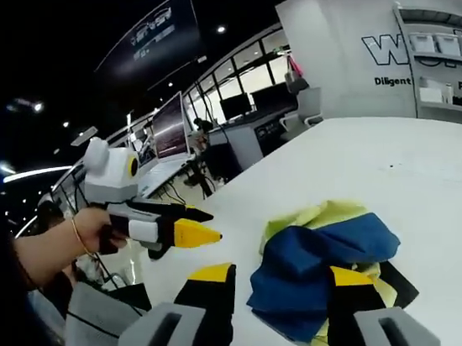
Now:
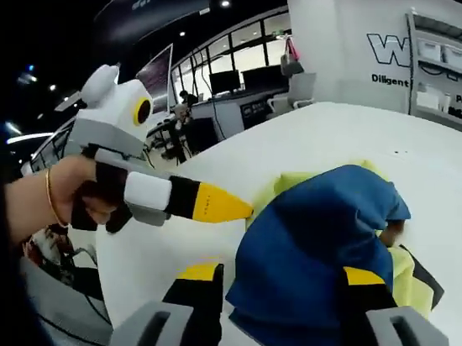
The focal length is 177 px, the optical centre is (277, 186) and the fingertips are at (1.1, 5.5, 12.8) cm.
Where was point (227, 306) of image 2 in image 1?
[246, 307]
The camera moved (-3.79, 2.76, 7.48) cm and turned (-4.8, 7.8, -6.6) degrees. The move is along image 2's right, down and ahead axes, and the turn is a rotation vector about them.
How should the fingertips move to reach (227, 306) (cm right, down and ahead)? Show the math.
Match in image 1: (246, 307)
Lens distortion: too large to triangulate
Depth by eye: about 14.1 cm
Right of the camera: about -5.0 cm
Down from the camera: about 11.9 cm
Offset = (right, down, depth) - fingertips = (-5.0, 11.9, 14.1) - (1.1, 5.5, 12.8) = (-6.1, 6.4, 1.3) cm
Would the fingertips close on that exact spot? no
